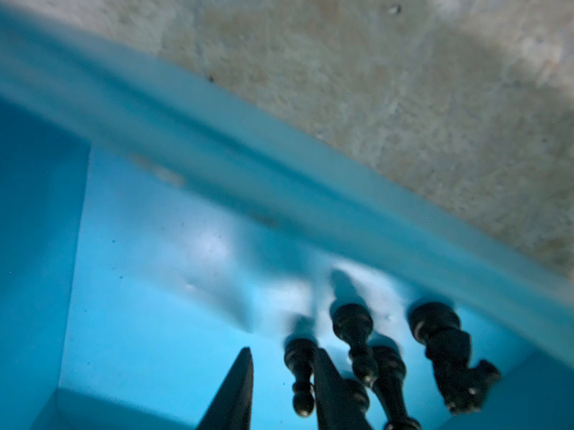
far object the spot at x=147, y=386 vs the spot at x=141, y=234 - the spot at x=147, y=386
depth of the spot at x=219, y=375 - 4 in
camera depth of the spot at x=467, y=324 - 4 in
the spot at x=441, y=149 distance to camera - 3 in
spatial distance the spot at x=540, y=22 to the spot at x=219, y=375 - 6 in
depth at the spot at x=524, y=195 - 3 in
